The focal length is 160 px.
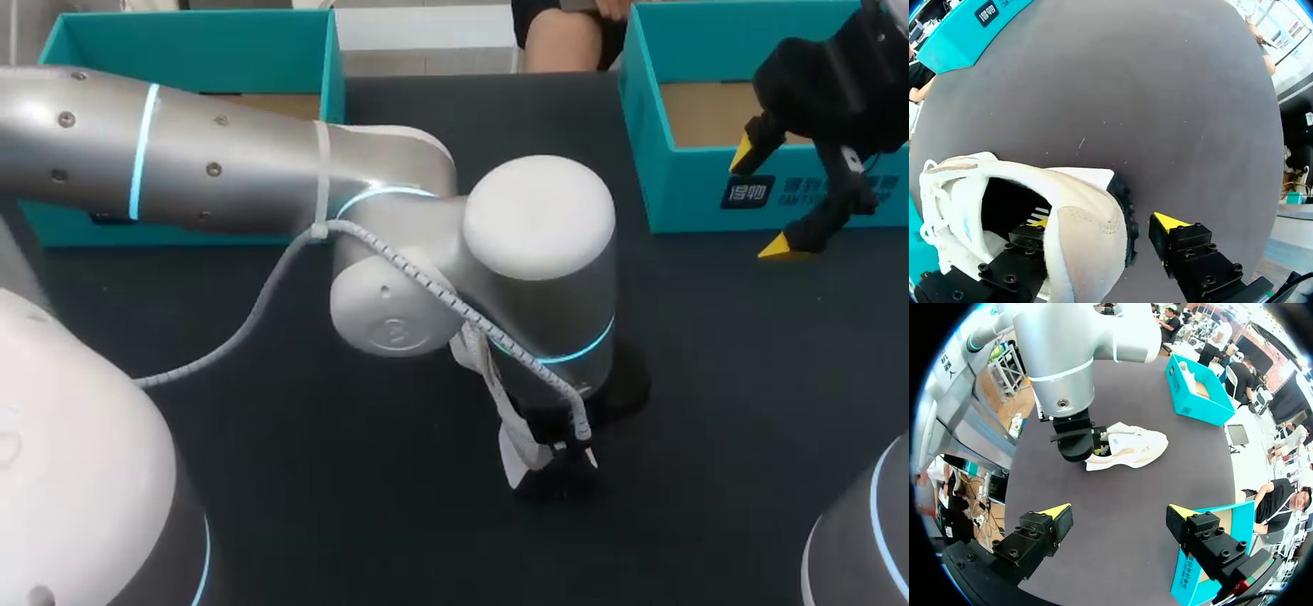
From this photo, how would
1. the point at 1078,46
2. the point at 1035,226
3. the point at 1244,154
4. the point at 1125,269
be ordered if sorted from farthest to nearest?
1. the point at 1078,46
2. the point at 1244,154
3. the point at 1125,269
4. the point at 1035,226

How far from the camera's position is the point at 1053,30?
196 mm

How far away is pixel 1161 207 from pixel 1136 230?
1.38 inches

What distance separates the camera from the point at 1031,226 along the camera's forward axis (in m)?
0.080

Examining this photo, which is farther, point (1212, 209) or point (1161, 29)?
point (1161, 29)

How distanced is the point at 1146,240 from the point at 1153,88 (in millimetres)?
172

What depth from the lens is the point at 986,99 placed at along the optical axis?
174 millimetres

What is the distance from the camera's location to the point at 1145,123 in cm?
16.4

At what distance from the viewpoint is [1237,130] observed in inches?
6.42

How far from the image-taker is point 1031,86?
0.572 feet

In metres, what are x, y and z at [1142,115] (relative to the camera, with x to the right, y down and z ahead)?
(0.034, -0.039, 0.166)

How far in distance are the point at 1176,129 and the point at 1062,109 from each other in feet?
0.429

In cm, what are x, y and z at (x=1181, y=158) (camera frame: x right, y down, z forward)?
(7.6, 0.7, 15.7)

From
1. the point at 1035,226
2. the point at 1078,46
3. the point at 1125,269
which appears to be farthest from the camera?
the point at 1078,46

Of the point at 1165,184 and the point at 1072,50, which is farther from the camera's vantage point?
the point at 1072,50

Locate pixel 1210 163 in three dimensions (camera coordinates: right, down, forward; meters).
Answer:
(0.117, 0.013, 0.156)

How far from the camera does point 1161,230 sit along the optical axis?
0.091 meters

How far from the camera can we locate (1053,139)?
0.161 metres

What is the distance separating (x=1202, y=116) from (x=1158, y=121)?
0.202 ft

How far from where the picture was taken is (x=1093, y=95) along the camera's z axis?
170mm

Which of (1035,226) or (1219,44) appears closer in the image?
(1035,226)

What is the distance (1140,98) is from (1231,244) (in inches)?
9.05

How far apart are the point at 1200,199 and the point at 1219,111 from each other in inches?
4.68
